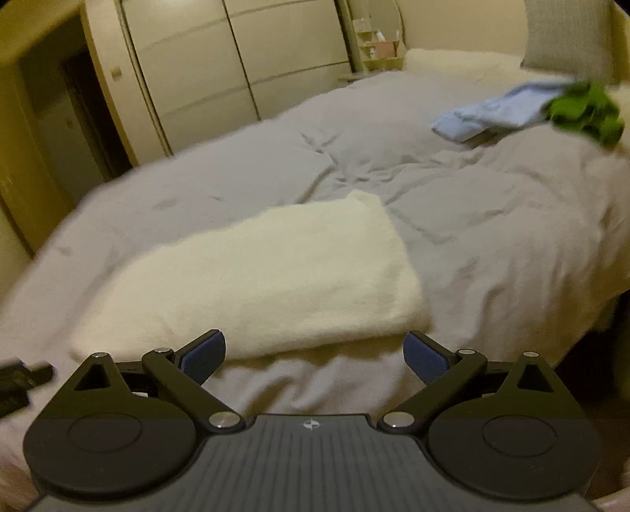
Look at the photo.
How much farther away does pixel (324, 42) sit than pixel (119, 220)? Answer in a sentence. The distance from the camera to pixel (324, 42) minus the distance to pixel (119, 220) comes out to 97.1 cm.
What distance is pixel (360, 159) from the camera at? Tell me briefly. The distance from the camera to pixel (360, 159) is 60.7 cm.
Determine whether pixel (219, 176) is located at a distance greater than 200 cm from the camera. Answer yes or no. no
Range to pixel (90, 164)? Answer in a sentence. Relative to the camera, pixel (90, 164) sits at a depth of 221.4 cm.
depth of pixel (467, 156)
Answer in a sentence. From where the picture was taken, pixel (467, 156) is about 52.8 cm away.
